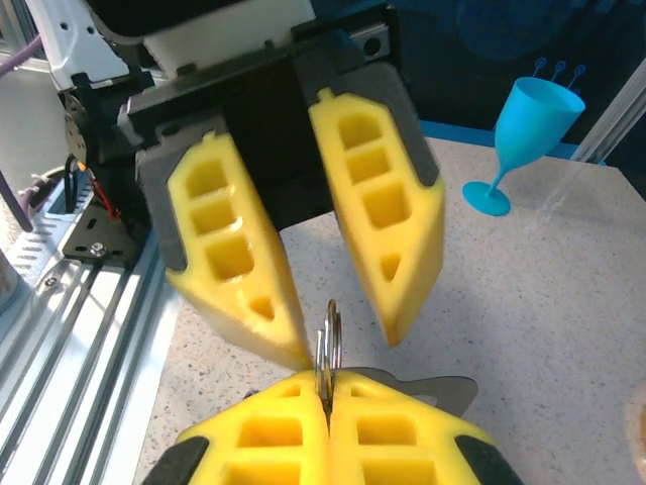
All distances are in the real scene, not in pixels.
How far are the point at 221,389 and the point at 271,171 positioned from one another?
0.819 ft

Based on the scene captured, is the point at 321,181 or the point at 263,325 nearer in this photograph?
the point at 263,325

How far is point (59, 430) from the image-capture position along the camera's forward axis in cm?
29.2

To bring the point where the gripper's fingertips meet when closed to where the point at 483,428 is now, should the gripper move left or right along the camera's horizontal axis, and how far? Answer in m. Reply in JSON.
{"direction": "right", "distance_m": 0.141}

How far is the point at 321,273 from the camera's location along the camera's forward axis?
1.435 feet

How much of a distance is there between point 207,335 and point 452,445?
0.331 metres

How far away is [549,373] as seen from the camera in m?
0.402

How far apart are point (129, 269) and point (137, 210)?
67 millimetres

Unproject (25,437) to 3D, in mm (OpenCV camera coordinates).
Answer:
(-218, 139, 286)

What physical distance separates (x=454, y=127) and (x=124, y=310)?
2.076 feet

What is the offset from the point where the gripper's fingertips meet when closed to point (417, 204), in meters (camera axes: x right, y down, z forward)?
(0.021, -0.045, 0.002)

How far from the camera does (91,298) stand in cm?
36.8

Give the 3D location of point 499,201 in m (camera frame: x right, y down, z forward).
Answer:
(0.259, -0.067, 0.584)

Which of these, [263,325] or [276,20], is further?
[276,20]

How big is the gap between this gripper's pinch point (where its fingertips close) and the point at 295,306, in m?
0.023

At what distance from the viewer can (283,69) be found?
0.118m

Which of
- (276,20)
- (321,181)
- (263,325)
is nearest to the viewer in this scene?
(263,325)

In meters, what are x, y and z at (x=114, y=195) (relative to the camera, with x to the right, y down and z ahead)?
(-0.215, -0.052, 0.403)

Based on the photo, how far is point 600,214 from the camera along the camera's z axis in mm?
617

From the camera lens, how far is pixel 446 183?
0.598 meters

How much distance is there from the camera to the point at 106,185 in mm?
392

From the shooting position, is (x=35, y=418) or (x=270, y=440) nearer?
(x=270, y=440)

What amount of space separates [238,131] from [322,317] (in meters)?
0.292

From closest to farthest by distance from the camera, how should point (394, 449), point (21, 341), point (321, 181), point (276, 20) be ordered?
1. point (394, 449)
2. point (276, 20)
3. point (321, 181)
4. point (21, 341)

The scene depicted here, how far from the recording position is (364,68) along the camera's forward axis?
0.368ft

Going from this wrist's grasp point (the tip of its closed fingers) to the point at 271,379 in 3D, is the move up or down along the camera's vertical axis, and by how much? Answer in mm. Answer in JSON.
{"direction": "down", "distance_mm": 82}

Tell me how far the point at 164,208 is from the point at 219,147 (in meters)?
0.023
